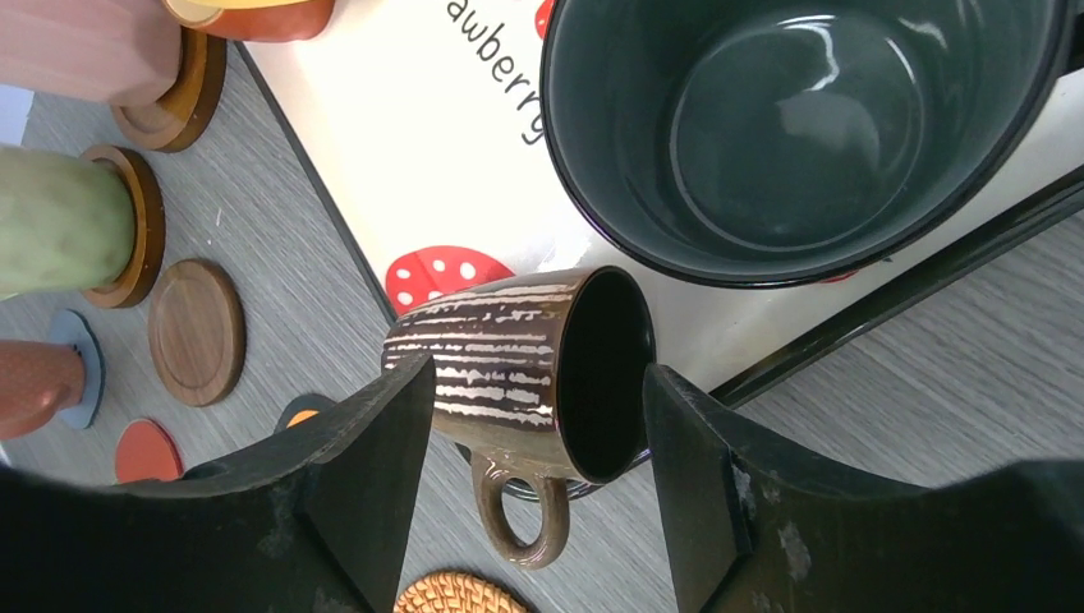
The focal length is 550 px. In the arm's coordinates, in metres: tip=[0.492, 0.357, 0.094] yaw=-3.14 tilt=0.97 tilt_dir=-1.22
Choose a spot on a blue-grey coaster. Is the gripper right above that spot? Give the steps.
Blue-grey coaster: at (69, 328)
Spot straight below the gripper: (534, 371)
Error right in the image ≈ -0.433 m
Error up in the image ≈ 0.003 m
Image right, in the arm's axes = (cos(yaw), sin(yaw)) = (cos(-3.14), sin(-3.14)) = (-1.000, -0.002)
Image up, in the arm's axes = (-sin(yaw), cos(yaw)) = (0.002, -1.000)
Move = error right × image right + error up × image up = -0.433 × (-1.000, -0.002) + 0.003 × (0.002, -1.000) = (0.433, -0.002) m
Goal = tip + move = (0.492, 0.357) + (0.433, -0.002) = (0.925, 0.355) m
Distance to move = √(0.433² + (-0.002)²) = 0.433 m
Lined up (within 0.02 m)? 0.433 ≥ 0.02, so no
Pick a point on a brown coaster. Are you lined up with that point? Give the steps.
Brown coaster: at (197, 316)
Spot straight below the gripper: (534, 371)
Error right in the image ≈ -0.264 m
Error up in the image ≈ 0.013 m
Image right, in the arm's axes = (cos(yaw), sin(yaw)) = (cos(-3.14), sin(-3.14)) = (-1.000, -0.002)
Image up, in the arm's axes = (-sin(yaw), cos(yaw)) = (0.002, -1.000)
Move = error right × image right + error up × image up = -0.264 × (-1.000, -0.002) + 0.013 × (0.002, -1.000) = (0.264, -0.012) m
Goal = tip + move = (0.492, 0.357) + (0.264, -0.012) = (0.756, 0.345) m
Distance to move = √(0.264² + (-0.012)²) = 0.264 m
Lined up (within 0.02 m)? 0.264 ≥ 0.02, so no
